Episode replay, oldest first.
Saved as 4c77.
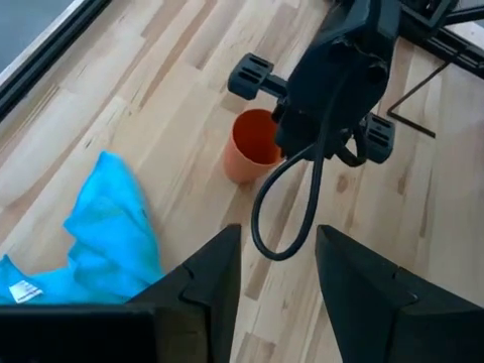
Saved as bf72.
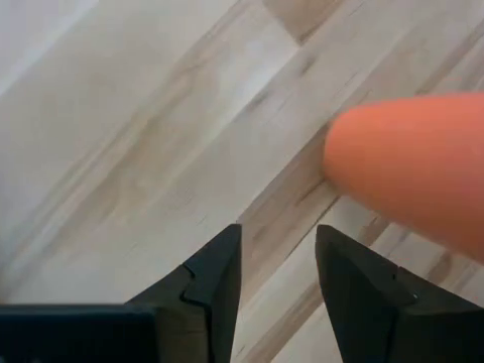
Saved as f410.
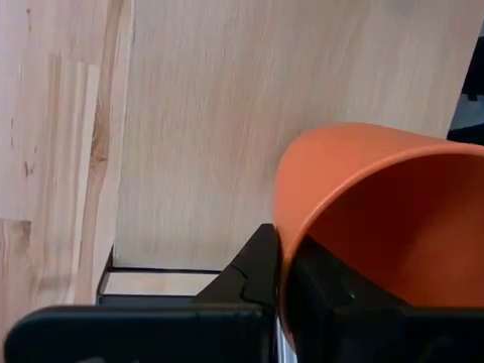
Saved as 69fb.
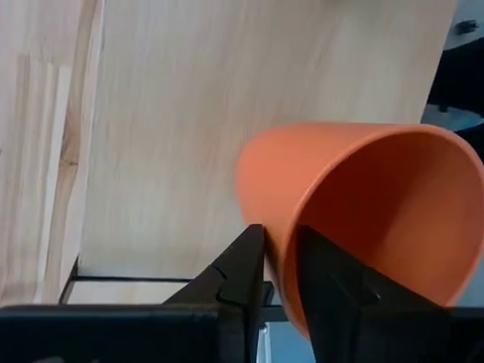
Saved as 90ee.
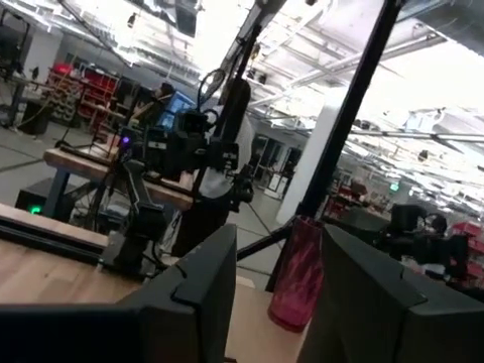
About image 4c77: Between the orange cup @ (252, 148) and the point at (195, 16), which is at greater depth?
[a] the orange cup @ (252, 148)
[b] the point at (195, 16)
[b]
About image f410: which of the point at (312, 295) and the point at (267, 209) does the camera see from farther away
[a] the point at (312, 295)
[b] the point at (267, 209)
[b]
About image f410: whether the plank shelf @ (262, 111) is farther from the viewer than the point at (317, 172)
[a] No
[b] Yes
[b]
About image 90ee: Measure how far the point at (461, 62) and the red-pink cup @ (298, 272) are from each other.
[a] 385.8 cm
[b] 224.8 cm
[a]
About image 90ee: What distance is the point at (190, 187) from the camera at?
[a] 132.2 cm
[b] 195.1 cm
[b]
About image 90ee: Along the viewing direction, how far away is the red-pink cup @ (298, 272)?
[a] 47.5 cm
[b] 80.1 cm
[a]
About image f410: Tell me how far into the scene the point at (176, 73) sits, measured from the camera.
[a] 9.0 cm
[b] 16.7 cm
[b]
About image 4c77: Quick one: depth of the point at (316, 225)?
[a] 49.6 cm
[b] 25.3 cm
[a]
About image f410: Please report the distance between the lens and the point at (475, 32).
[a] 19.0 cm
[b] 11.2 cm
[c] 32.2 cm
[a]
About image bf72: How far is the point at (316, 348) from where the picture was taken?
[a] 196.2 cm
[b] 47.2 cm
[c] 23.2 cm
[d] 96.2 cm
[c]
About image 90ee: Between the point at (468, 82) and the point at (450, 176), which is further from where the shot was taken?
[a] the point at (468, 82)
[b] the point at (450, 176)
[b]
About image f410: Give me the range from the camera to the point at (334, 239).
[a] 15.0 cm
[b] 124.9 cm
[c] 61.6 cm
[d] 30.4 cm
[a]
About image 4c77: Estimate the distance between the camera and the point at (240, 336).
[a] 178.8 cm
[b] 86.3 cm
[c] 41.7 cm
[c]
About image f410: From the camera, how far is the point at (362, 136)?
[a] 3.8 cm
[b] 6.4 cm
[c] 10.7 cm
[c]
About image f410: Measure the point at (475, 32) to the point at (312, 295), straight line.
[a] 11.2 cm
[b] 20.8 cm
[b]
